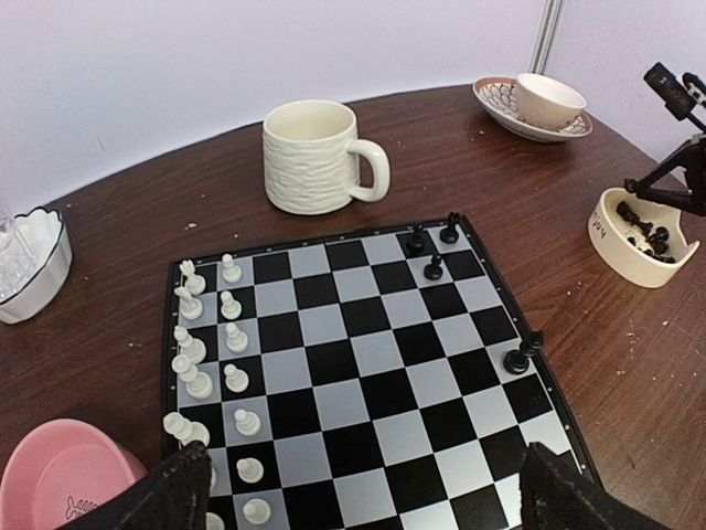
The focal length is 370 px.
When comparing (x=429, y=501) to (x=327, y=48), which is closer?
(x=429, y=501)

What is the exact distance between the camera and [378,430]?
22.2cm

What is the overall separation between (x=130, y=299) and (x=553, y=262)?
410 millimetres

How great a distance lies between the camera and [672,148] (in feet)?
1.708

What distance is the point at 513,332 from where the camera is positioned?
10.65 inches

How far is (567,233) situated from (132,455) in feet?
1.507

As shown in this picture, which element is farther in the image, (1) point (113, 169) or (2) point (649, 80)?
(1) point (113, 169)

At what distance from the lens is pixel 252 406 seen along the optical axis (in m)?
0.227

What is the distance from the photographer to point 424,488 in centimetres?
19.8

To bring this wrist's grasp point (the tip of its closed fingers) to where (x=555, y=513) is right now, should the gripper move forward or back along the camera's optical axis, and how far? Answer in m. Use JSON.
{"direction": "back", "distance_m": 0.023}

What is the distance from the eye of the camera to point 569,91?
49.0 cm

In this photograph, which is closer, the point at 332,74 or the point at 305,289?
the point at 305,289

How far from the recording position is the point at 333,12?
1.475 ft

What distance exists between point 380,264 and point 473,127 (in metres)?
0.330

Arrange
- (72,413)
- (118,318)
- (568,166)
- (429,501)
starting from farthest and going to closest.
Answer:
1. (568,166)
2. (118,318)
3. (72,413)
4. (429,501)

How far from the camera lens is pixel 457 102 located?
1.867 ft

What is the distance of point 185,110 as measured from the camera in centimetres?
45.0

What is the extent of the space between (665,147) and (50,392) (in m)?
0.979

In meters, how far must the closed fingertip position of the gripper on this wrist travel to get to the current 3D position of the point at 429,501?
0.135

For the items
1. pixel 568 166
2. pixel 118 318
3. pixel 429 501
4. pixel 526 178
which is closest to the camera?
pixel 429 501

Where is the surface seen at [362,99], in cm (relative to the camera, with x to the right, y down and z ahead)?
(-0.1, -28.3, 55.4)

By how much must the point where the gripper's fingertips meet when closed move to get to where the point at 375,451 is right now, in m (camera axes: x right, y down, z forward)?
(0.007, 0.056, 0.120)

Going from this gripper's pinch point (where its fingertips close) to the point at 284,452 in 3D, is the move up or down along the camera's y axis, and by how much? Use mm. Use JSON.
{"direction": "down", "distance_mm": 57}

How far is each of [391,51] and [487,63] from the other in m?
0.246

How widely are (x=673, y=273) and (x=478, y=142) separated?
30.8 cm

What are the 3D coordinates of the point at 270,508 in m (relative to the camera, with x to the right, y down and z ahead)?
(-0.055, 0.138, 0.187)

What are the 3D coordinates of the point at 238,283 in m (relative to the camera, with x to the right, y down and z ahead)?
(-0.101, 0.006, 0.292)
